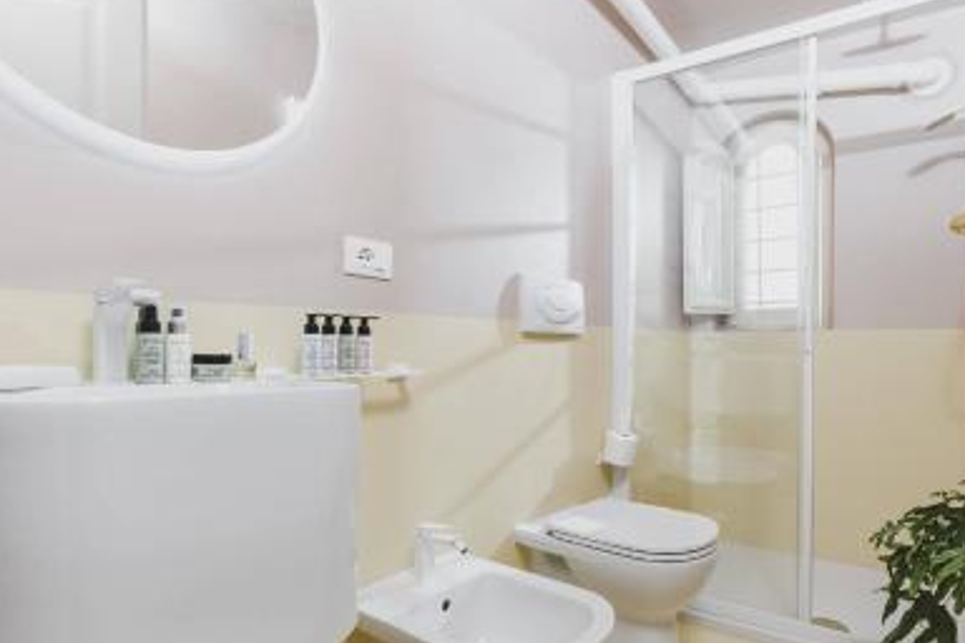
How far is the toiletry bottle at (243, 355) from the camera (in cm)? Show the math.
Edges: (242, 331), (247, 379)
Actual size ≈ 8.3 cm
Size in pixels = √((247 − 242)² + (379 − 331)²) = 48 px
Focal length ≈ 590 px
Distance from the camera = focal length × actual size ÷ size in pixels = 590 × 8.3 ÷ 48 = 102.0 cm
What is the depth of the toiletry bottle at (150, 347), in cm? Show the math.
Edges: (148, 302), (148, 383)
Actual size ≈ 11.8 cm
Size in pixels = 383 − 302 = 81 px
Distance from the camera = focal length × actual size ÷ size in pixels = 590 × 11.8 ÷ 81 = 86.0 cm
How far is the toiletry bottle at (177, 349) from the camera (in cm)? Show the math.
Edges: (179, 306), (178, 383)
Actual size ≈ 11.3 cm
Size in pixels = √((179 − 178)² + (383 − 306)²) = 77 px
Distance from the camera = focal length × actual size ÷ size in pixels = 590 × 11.3 ÷ 77 = 86.6 cm
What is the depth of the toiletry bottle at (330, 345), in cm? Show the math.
Edges: (329, 315), (329, 376)
Actual size ≈ 11.8 cm
Size in pixels = 376 − 315 = 61 px
Distance from the camera = focal length × actual size ÷ size in pixels = 590 × 11.8 ÷ 61 = 114.1 cm
